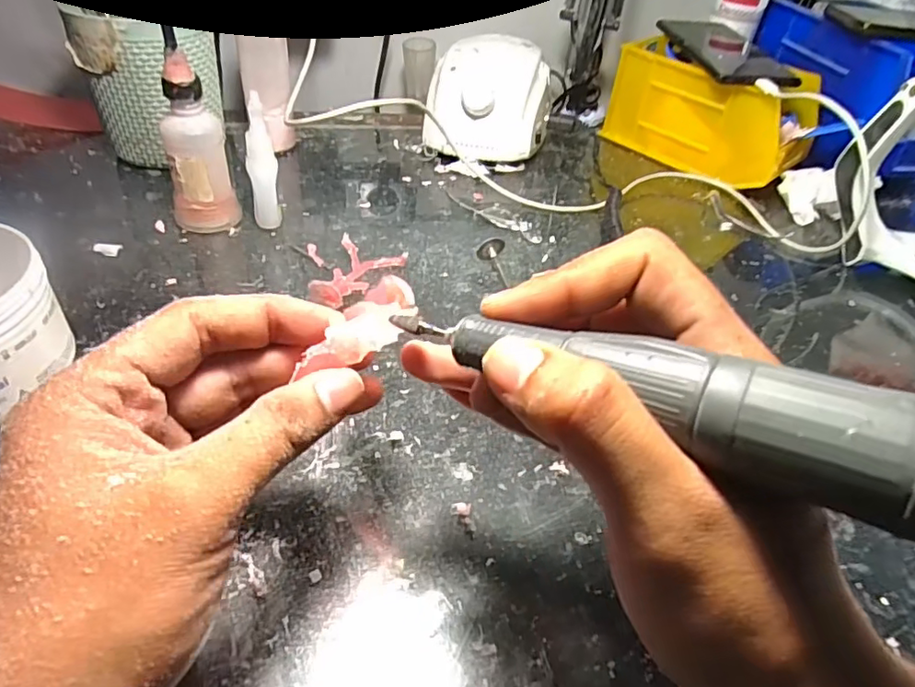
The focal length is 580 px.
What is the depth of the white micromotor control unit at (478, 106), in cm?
52.4
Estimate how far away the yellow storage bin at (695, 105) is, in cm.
54.4
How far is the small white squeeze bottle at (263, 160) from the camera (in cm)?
38.8
